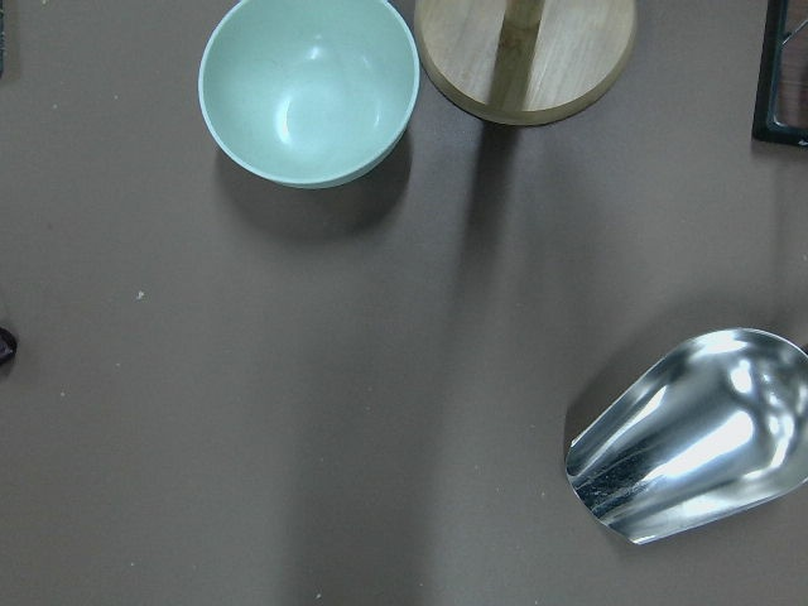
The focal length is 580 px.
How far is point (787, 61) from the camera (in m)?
0.375
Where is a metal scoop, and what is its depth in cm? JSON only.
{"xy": [693, 429], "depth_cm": 34.0}
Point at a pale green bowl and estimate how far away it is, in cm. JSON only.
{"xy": [309, 90], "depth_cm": 39.8}
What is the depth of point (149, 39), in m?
0.422
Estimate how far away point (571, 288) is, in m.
0.375
